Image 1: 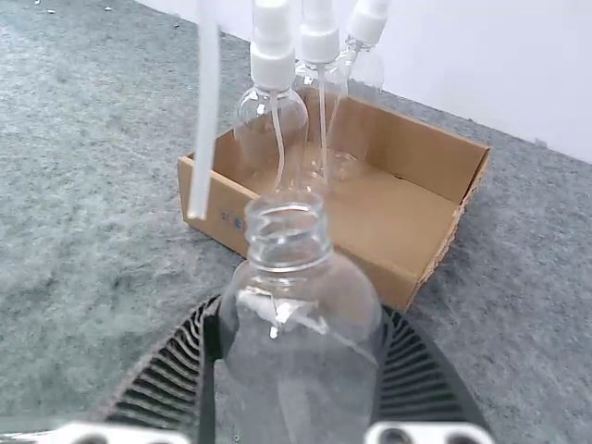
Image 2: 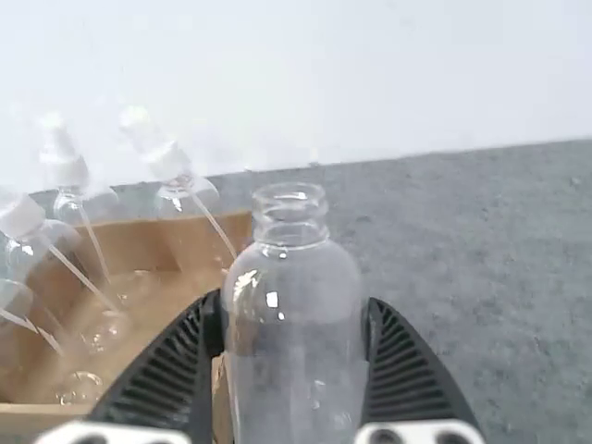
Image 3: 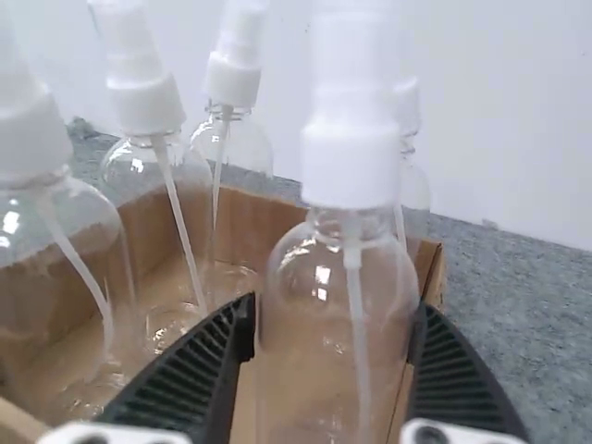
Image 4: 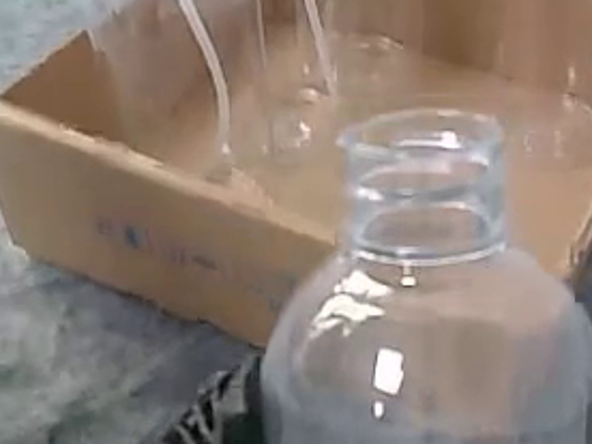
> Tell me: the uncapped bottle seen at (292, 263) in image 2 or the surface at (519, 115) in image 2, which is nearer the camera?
Out of the uncapped bottle seen at (292, 263) in image 2 and the surface at (519, 115) in image 2, closest to the camera is the uncapped bottle seen at (292, 263) in image 2.
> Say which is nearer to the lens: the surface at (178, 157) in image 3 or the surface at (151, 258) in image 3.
The surface at (178, 157) in image 3 and the surface at (151, 258) in image 3 differ in depth, and the closer of them is the surface at (178, 157) in image 3.
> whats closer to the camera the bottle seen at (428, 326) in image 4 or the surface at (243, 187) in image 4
Looking at the bottle seen at (428, 326) in image 4 and the surface at (243, 187) in image 4, what sits nearer the lens is the bottle seen at (428, 326) in image 4.
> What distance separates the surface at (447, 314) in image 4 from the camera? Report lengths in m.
Along the camera's viewing axis, the surface at (447, 314) in image 4 is 0.121 meters out.
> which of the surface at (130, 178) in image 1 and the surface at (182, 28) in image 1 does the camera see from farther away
In terms of distance to the camera, between the surface at (130, 178) in image 1 and the surface at (182, 28) in image 1 the larger belongs to the surface at (182, 28) in image 1.
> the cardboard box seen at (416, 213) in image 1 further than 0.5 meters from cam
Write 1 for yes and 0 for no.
0
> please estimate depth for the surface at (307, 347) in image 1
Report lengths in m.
The range from the camera to the surface at (307, 347) in image 1 is 0.106 meters.
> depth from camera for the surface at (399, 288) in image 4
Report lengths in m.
Relative to the camera, the surface at (399, 288) in image 4 sits at a depth of 0.123 meters.
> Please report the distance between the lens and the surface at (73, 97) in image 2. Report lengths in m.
The scene depth at the surface at (73, 97) in image 2 is 0.406 meters.
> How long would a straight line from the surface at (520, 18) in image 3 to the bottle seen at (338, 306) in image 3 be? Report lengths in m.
In the real scene, the surface at (520, 18) in image 3 and the bottle seen at (338, 306) in image 3 are separated by 0.256 meters, point to point.
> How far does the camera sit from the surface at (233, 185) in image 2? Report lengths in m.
The surface at (233, 185) in image 2 lies at roughly 0.434 meters from the camera.
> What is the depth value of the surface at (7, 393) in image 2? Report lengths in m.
From the lens, the surface at (7, 393) in image 2 is about 0.263 meters away.
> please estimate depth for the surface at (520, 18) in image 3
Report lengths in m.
From the lens, the surface at (520, 18) in image 3 is about 0.269 meters away.
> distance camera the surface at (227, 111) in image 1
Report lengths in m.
Along the camera's viewing axis, the surface at (227, 111) in image 1 is 0.397 meters out.
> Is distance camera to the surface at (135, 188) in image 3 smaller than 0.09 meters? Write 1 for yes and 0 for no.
0
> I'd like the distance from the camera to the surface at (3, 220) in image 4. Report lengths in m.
The surface at (3, 220) in image 4 appears at a camera distance of 0.296 meters.
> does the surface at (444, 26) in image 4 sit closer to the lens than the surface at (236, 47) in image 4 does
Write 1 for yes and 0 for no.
0
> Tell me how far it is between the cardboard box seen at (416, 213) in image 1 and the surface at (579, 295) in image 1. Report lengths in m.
From the cardboard box seen at (416, 213) in image 1 to the surface at (579, 295) in image 1 it is 0.119 meters.
